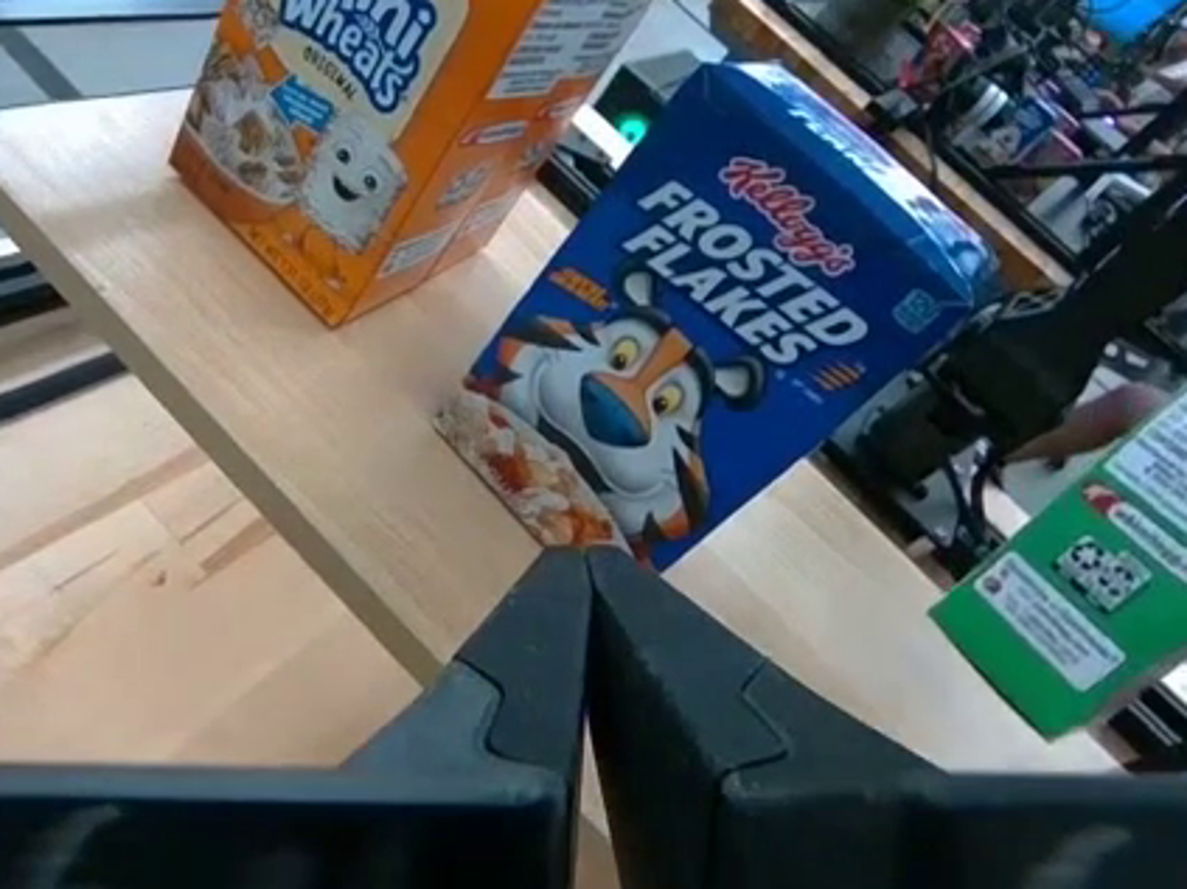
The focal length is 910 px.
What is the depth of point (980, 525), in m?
0.684
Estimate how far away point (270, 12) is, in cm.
22.8
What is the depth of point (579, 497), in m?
0.237
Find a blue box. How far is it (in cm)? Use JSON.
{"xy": [728, 312], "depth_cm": 19.8}
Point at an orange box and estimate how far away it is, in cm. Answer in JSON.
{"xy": [405, 88], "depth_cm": 21.8}
